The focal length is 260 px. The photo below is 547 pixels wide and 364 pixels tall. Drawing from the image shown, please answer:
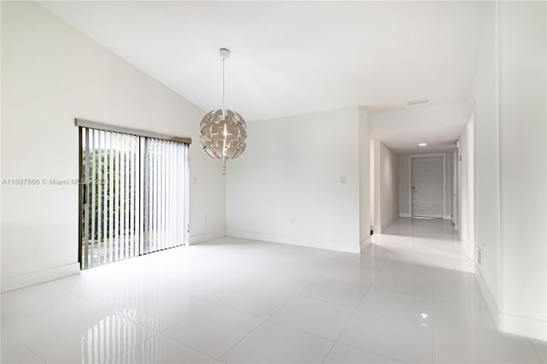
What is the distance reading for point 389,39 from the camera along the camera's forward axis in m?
2.95

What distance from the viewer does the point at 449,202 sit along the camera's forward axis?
8.47 m

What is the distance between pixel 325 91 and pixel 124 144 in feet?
10.8

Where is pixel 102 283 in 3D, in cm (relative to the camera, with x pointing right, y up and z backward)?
(-208, -123, -317)

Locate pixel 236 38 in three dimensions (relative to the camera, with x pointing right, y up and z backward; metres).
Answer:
(-0.45, 1.75, -3.19)

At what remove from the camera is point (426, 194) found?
8883 millimetres

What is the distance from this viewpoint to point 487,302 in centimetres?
255

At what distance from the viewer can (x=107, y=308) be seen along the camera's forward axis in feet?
8.24

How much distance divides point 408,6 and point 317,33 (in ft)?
2.98

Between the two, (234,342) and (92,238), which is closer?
(234,342)

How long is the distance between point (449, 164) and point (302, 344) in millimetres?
8721

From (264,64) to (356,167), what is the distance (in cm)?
227

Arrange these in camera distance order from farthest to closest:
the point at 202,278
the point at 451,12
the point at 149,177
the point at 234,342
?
the point at 149,177, the point at 202,278, the point at 451,12, the point at 234,342

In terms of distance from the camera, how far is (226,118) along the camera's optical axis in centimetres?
298

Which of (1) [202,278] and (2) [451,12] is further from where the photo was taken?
(1) [202,278]

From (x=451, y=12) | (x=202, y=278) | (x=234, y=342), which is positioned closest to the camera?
(x=234, y=342)

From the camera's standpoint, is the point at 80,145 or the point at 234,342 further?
the point at 80,145

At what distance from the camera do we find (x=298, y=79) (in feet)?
13.0

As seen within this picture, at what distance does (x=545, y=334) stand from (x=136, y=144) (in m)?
5.18

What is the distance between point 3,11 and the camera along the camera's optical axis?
9.48 feet

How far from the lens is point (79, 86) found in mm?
3543

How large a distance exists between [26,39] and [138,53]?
1.20 meters

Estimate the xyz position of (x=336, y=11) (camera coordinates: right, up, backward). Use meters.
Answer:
(0.63, 1.72, -2.62)
